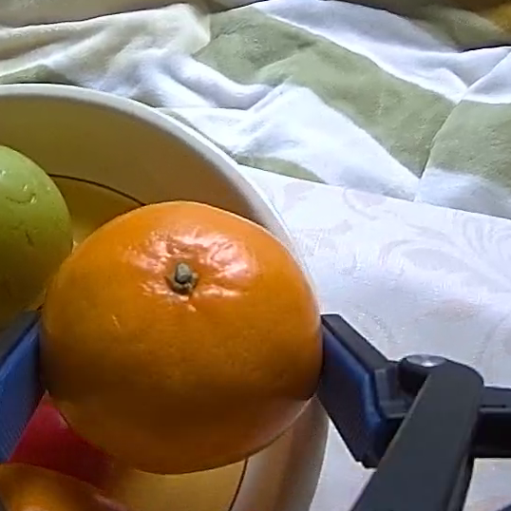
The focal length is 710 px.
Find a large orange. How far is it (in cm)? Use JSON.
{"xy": [178, 323], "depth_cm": 11.7}
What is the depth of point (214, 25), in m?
0.55
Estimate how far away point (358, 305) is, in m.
0.20
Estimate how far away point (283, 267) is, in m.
0.13
